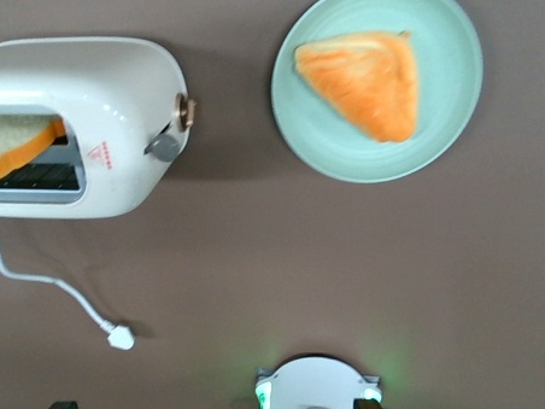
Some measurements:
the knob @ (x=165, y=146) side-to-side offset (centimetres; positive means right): -6.1
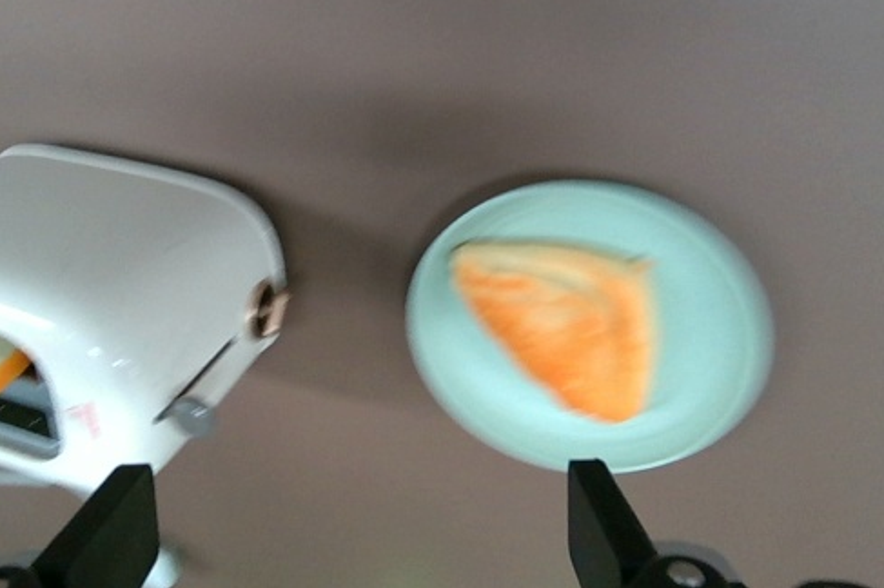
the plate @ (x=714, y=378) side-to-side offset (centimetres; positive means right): 18.4
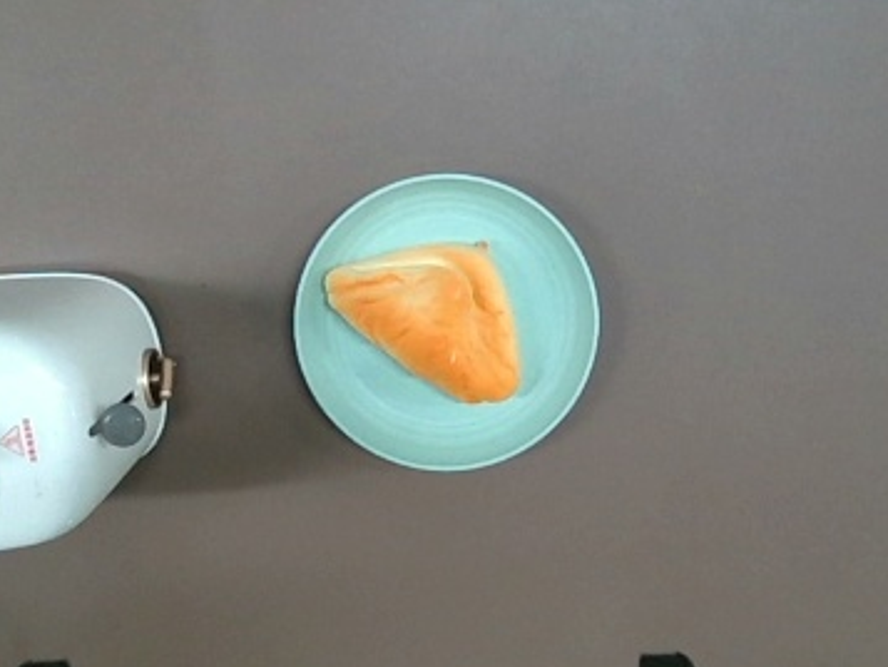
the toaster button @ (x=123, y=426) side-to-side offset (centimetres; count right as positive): -15.6
